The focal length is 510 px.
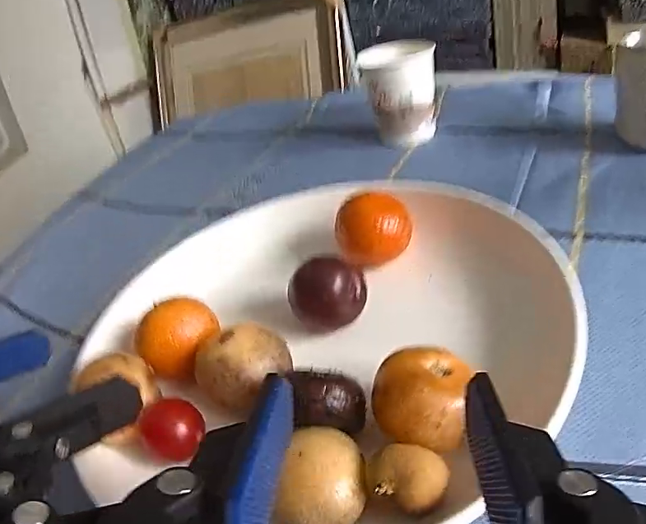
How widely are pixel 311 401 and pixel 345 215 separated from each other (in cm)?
13.3

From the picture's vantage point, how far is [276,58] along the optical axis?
1.316 m

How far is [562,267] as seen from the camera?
216mm

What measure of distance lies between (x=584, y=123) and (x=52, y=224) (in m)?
0.557

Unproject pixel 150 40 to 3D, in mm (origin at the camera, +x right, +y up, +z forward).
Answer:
(-593, 729, 1512)

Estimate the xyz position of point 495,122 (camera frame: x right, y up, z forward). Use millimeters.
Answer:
(165, 136, 458)

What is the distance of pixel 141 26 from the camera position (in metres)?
1.479

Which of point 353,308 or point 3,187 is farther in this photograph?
point 3,187

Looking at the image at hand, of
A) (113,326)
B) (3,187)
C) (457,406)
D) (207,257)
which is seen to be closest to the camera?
(457,406)

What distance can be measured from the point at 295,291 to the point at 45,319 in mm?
244

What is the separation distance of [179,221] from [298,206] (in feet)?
0.499

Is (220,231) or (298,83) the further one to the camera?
(298,83)

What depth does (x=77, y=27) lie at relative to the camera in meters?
1.283

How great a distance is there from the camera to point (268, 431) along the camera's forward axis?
0.101 meters

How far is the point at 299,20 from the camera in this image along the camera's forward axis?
4.081 feet

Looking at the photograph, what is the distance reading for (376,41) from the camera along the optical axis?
1.301m

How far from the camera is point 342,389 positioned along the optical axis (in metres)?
0.190

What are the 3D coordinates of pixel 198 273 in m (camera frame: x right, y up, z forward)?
(-0.082, -0.008, 0.327)

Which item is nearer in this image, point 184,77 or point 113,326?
point 113,326

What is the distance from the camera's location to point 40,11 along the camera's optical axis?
117.1cm

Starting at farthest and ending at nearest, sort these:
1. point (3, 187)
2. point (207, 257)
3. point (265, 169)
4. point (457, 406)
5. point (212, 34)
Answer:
point (212, 34) → point (3, 187) → point (265, 169) → point (207, 257) → point (457, 406)

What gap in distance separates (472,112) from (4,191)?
124.8cm

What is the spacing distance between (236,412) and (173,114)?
147.9cm
